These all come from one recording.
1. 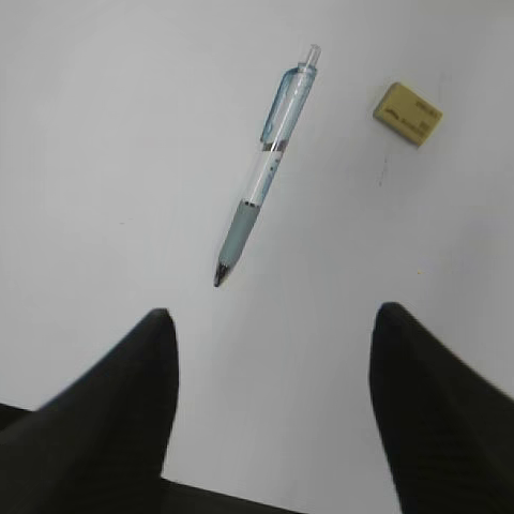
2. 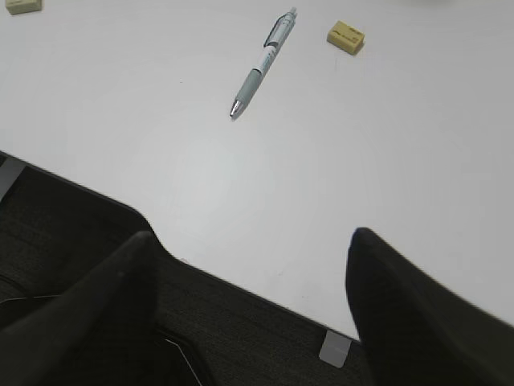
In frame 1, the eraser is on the right.
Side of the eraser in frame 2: right.
